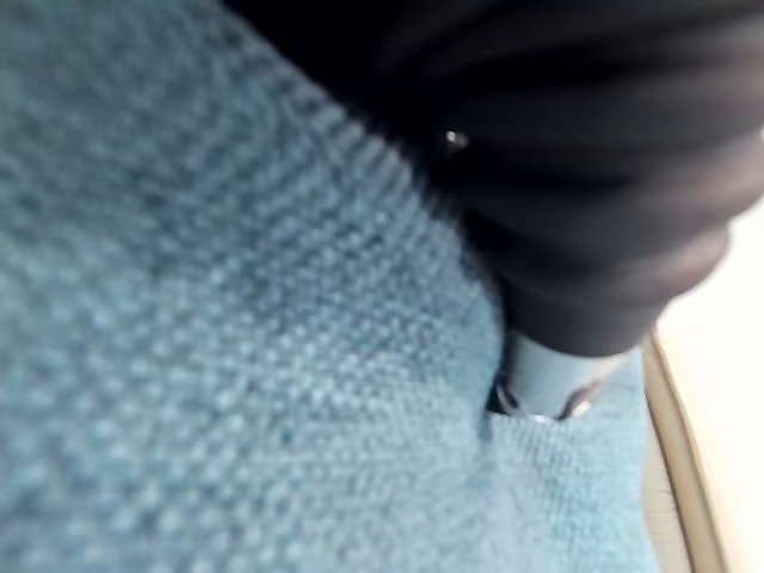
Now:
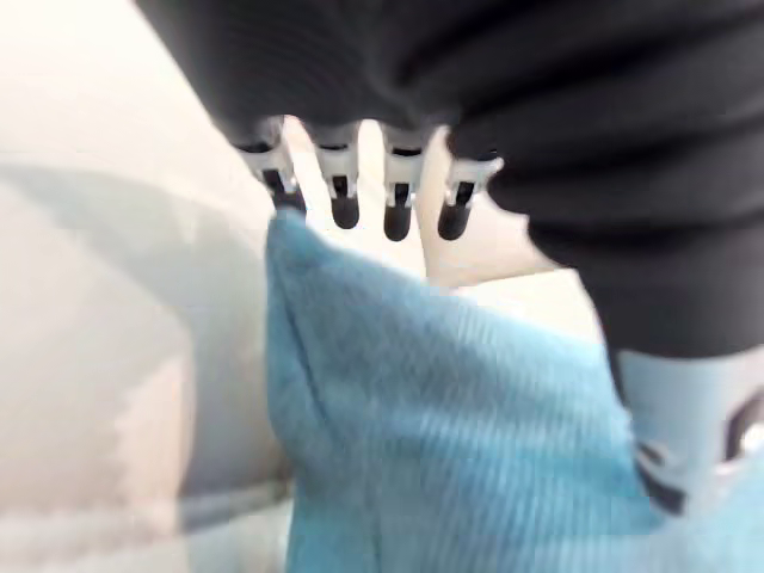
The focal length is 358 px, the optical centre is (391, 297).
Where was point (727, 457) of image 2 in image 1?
moved
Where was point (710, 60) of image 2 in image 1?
on the gripper
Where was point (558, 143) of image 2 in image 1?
on the gripper
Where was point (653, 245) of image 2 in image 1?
on the gripper
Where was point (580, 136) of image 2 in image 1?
on the gripper
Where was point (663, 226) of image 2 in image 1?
on the gripper
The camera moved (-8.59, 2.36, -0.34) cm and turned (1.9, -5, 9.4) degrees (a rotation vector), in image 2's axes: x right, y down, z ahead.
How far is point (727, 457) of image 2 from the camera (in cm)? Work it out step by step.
In image 1: it moved, so can't triangulate
Depth ≈ 7.0 cm
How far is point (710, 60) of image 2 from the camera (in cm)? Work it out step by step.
In image 1: it moves with the camera, so can't triangulate
Depth ≈ 3.8 cm
